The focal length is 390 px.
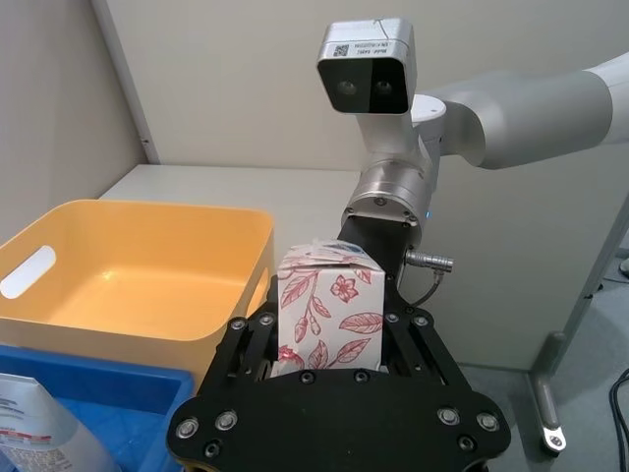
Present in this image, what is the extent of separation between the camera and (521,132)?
311mm

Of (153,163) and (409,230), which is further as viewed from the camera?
(153,163)

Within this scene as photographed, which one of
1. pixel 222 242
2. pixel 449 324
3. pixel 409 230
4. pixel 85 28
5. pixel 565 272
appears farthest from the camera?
pixel 449 324

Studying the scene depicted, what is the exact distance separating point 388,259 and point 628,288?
163.2 cm

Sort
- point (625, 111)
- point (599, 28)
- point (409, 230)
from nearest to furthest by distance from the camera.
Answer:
point (409, 230) → point (625, 111) → point (599, 28)

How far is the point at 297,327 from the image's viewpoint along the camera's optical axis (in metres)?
0.14

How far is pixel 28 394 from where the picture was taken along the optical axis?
222mm

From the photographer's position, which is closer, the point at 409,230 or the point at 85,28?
the point at 409,230

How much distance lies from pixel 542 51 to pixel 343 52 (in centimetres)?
60.1

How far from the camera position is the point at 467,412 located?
0.336ft

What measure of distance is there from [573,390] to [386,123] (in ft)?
3.91

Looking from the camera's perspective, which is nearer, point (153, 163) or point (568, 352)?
point (153, 163)

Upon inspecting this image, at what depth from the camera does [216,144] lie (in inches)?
31.66

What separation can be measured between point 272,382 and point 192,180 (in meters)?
0.73

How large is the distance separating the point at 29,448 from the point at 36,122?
0.54 metres

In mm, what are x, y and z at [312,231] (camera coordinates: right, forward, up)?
(-3, 630, 9)

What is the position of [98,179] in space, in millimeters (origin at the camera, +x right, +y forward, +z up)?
(-416, 742, 111)

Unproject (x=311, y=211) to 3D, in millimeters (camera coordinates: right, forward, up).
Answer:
(-5, 680, 44)

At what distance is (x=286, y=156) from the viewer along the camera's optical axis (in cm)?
79.6

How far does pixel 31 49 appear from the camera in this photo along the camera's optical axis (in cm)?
58.0

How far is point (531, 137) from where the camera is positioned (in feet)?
1.03

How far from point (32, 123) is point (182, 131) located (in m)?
0.27

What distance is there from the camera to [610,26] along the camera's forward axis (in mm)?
578
